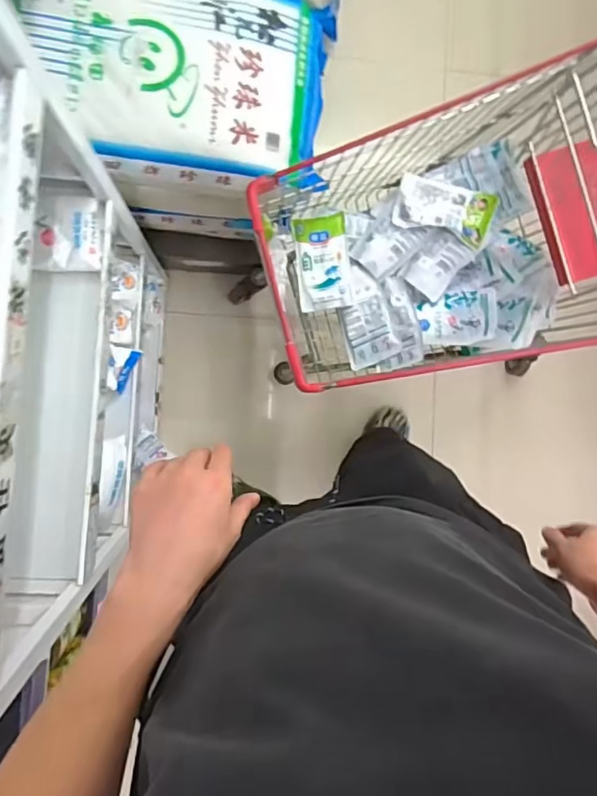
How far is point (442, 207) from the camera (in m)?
1.05
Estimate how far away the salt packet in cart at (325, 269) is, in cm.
108.7
